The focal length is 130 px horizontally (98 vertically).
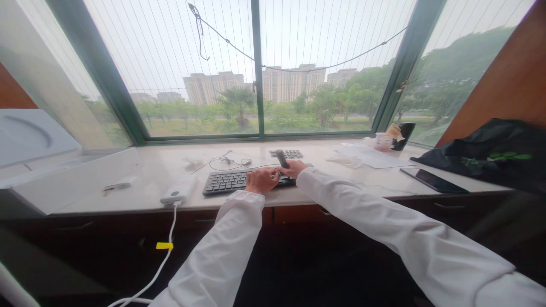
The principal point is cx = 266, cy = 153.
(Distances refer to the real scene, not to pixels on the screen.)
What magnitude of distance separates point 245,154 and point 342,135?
89.2cm

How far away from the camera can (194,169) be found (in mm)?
604

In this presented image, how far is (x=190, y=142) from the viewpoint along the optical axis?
1132mm

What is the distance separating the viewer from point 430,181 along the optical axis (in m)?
0.447

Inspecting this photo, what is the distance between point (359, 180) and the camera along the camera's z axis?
46.5cm

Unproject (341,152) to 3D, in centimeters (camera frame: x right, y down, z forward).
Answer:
(43.4, -0.6, 76.1)

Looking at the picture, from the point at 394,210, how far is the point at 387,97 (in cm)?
116.8

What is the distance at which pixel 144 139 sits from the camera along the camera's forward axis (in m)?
1.043

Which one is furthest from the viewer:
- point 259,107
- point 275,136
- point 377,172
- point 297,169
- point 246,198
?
point 275,136

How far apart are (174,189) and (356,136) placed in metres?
1.316

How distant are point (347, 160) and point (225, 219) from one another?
23.75 inches

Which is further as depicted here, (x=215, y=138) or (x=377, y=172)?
(x=215, y=138)

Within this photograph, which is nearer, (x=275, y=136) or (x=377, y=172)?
(x=377, y=172)

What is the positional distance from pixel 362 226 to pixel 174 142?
51.29 inches

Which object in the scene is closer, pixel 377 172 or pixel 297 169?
pixel 297 169

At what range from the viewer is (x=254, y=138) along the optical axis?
108.6 centimetres

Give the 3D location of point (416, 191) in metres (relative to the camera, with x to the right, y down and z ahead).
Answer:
(0.465, 0.156, 0.406)

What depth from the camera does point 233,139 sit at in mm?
1123

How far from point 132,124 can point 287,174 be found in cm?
120.9

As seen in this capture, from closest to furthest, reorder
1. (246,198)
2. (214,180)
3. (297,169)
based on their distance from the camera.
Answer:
(246,198) → (297,169) → (214,180)

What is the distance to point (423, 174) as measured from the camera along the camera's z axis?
493 millimetres

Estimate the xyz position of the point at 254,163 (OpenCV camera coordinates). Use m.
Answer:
(-0.057, 0.069, 0.663)

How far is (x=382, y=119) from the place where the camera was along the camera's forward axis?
3.370 feet
